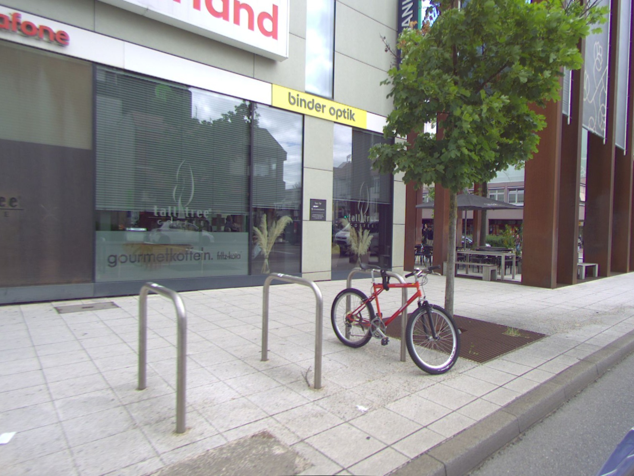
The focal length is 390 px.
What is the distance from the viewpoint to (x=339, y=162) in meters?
10.3

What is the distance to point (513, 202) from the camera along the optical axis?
1555 cm

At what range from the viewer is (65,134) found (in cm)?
649

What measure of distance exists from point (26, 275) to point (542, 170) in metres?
11.2

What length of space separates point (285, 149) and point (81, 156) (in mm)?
4162

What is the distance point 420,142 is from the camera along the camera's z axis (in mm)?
5078

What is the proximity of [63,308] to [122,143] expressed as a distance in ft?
9.27

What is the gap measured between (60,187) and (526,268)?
10553 millimetres

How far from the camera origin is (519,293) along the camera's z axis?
28.4 feet

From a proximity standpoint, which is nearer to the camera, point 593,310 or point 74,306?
point 74,306

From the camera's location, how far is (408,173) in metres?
5.00

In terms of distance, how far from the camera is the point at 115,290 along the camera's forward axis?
6.98 m

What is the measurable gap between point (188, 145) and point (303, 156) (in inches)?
108

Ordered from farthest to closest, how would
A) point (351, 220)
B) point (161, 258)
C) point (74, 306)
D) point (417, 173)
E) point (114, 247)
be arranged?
point (351, 220) → point (161, 258) → point (114, 247) → point (74, 306) → point (417, 173)

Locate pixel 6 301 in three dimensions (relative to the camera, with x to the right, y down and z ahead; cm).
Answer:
(-467, 91, 608)

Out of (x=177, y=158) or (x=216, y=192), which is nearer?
(x=177, y=158)

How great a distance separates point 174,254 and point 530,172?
352 inches

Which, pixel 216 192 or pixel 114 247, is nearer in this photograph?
pixel 114 247

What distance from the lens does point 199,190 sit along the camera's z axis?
8003 millimetres

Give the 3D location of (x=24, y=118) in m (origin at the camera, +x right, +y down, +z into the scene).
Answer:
(-4.51, -1.77, 6.18)

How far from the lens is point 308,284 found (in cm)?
914

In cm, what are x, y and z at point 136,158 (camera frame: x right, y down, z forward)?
(-328, -139, 724)

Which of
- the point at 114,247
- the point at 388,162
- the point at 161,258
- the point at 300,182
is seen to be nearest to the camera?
the point at 388,162
